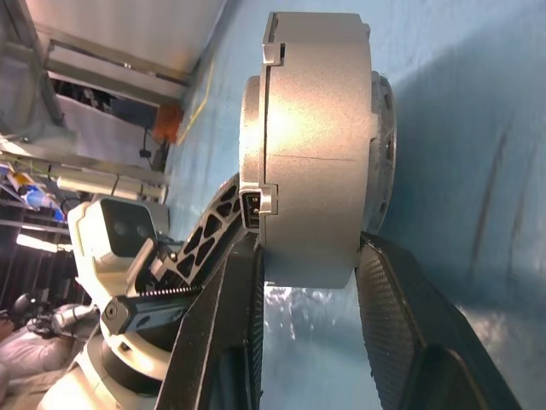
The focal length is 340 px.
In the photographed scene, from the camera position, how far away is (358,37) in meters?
0.088

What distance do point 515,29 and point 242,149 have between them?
10.0 cm

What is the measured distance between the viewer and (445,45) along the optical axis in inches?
5.35

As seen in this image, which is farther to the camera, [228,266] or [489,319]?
[489,319]

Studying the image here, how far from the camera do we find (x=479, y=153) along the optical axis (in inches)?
4.42

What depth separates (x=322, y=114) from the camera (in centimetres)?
8.0

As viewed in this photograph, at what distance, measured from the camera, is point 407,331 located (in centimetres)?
6.3

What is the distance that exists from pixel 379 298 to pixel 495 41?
10.2cm

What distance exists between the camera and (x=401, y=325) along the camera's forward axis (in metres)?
0.065

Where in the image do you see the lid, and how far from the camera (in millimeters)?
(256,170), 87 millimeters

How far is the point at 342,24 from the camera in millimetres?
92

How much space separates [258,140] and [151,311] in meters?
0.087

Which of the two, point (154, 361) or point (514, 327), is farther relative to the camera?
point (154, 361)

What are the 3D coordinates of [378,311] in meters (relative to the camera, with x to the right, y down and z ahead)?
(0.025, 0.024, 0.078)

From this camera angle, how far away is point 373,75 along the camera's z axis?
0.092 metres

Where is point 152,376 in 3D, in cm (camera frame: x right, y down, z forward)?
(-5.5, 7.8, 15.5)

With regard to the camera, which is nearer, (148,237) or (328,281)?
(328,281)

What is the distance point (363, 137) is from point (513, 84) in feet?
0.218
